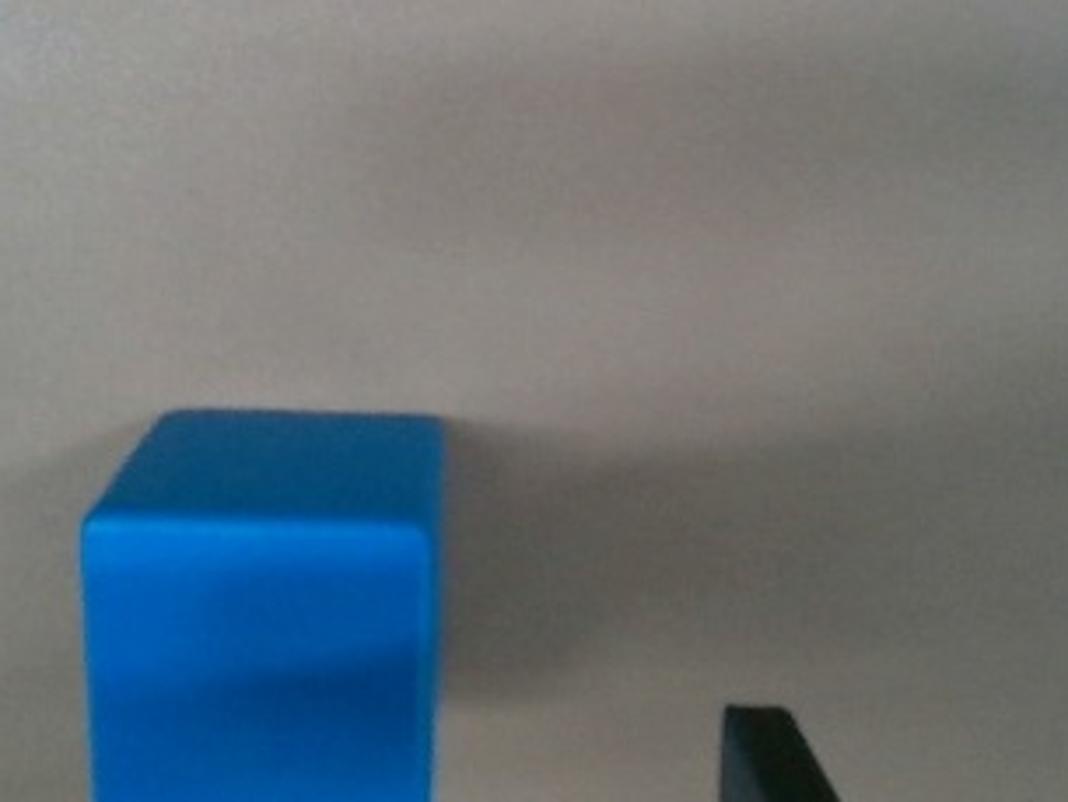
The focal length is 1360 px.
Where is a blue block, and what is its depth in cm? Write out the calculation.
Pixel: (267, 614)
Edge pixels: (83, 618), (440, 625)
Apparent size = sqrt((440 - 83)**2 + (625 - 618)**2) = 357 px
True size ~ 5.0 cm
Distance from the camera = focal length * true size / apparent size = 1360 * 5.0 / 357 = 19.0 cm
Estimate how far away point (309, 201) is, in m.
0.226
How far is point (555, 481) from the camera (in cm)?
23.4
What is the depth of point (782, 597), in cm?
23.6
